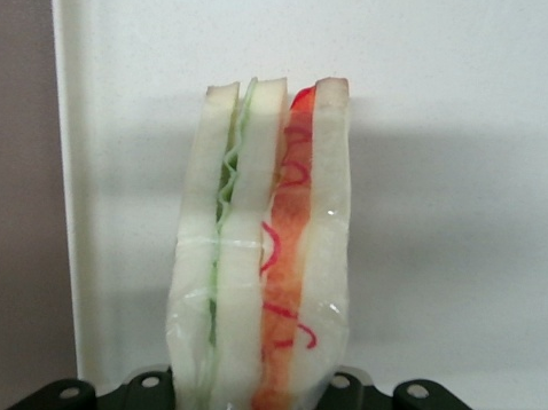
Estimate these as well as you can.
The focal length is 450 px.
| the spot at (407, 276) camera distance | 21.9 cm |
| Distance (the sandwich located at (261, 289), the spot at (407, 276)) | 12.1 cm |
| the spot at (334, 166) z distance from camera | 13.9 cm |
